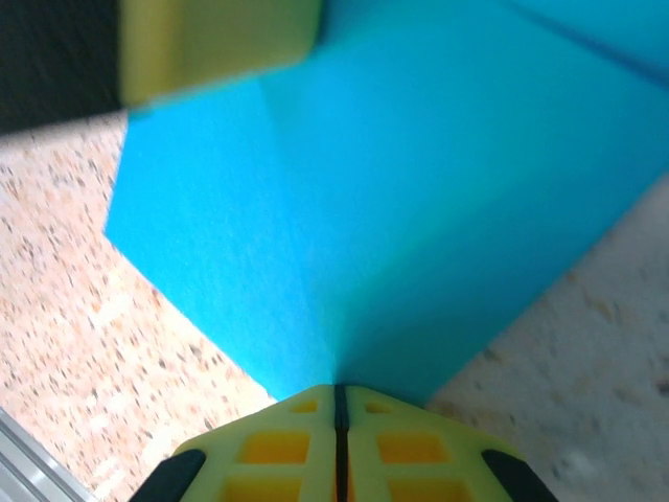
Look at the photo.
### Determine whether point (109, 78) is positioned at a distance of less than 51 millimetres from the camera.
Yes.

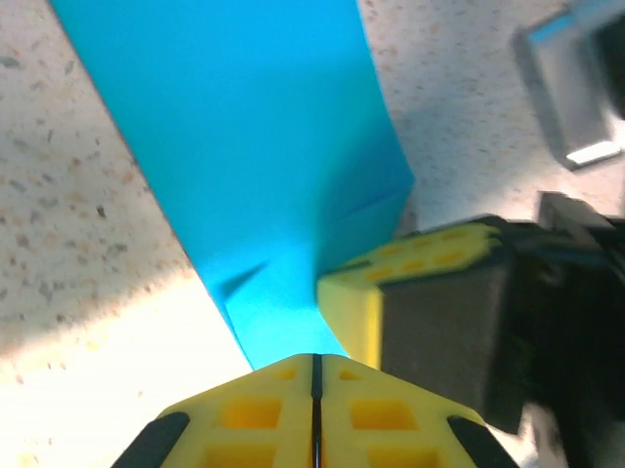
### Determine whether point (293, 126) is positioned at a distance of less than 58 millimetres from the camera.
No.

